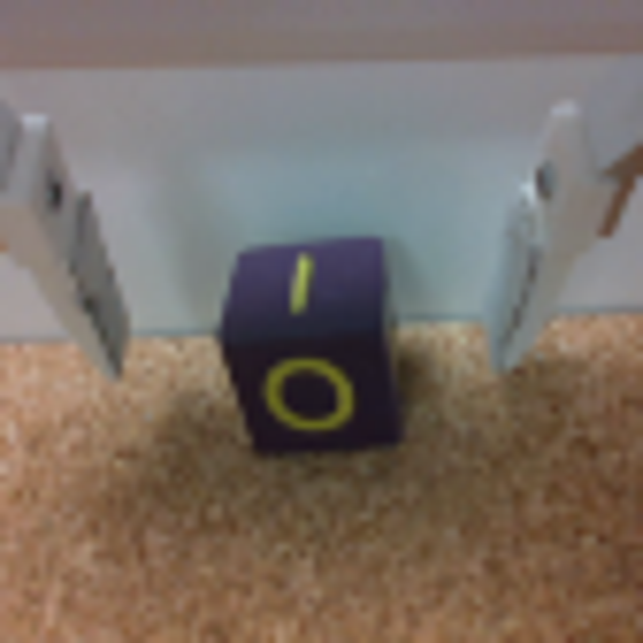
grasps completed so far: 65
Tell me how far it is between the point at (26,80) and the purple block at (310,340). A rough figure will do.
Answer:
0.09 m
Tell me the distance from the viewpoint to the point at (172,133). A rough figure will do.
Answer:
0.19 m
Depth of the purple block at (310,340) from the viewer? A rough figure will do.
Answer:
0.16 m
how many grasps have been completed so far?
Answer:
65 grasps have been completed so far.
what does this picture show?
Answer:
a dark purple block with a yellow line and a yellow circle on it sits on a speckled tan surface between two gripper fingers, near a pale wall.
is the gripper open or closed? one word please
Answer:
open
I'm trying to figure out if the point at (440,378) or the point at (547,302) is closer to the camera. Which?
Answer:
The point at (547,302)
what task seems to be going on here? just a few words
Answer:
picking up a block
